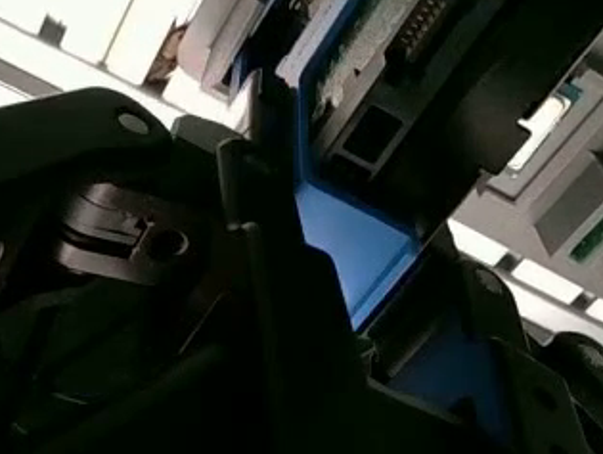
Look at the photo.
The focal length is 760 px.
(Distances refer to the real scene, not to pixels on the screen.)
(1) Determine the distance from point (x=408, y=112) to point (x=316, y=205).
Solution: 0.020 metres
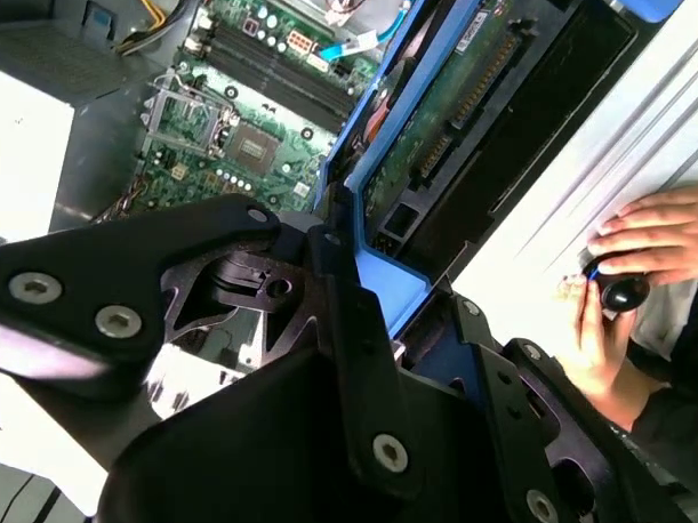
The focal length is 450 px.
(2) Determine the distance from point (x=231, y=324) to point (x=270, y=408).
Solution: 0.340 metres
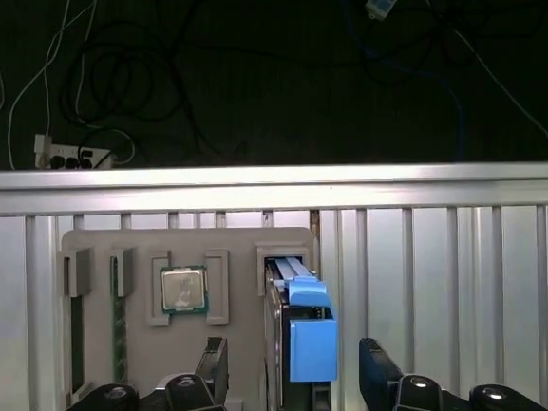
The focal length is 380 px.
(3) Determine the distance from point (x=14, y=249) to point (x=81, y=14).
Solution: 1.110 metres
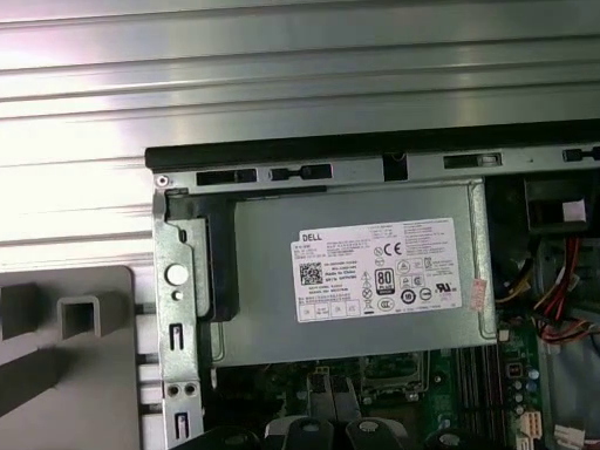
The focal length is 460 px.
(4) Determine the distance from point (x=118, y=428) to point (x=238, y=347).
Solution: 0.212 metres
